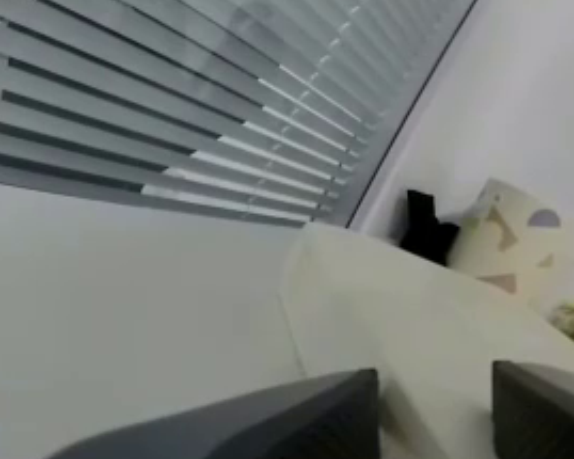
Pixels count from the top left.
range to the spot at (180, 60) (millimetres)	277
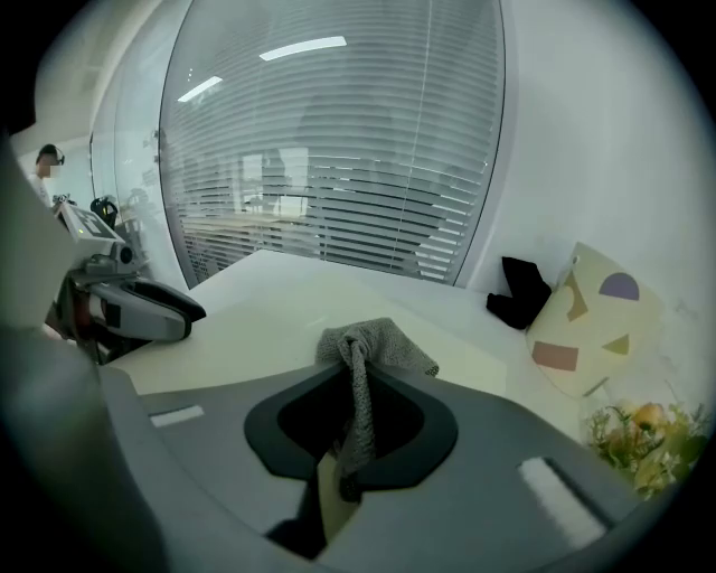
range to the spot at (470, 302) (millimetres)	299
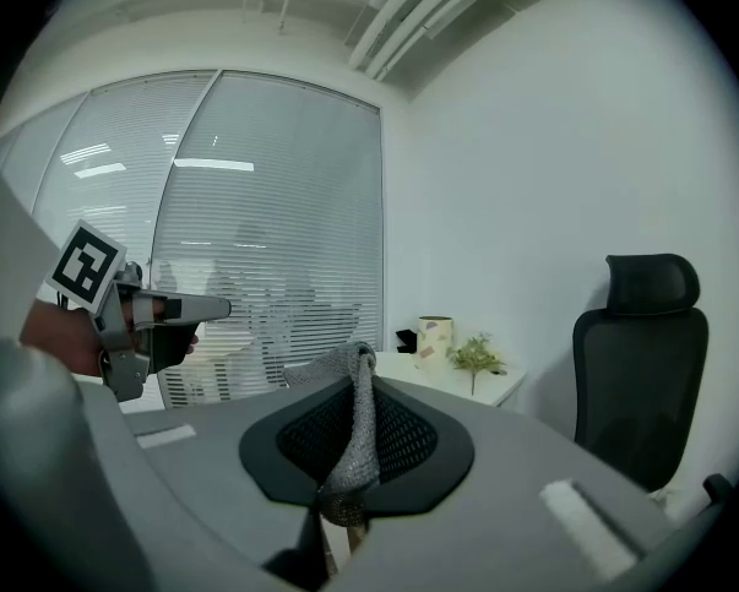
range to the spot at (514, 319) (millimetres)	598
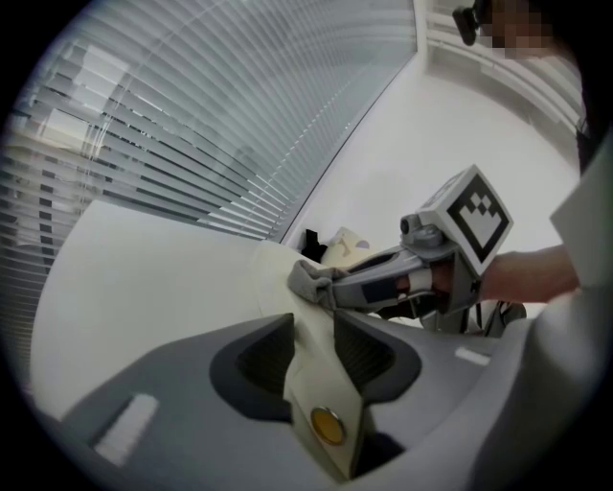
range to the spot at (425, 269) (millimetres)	96
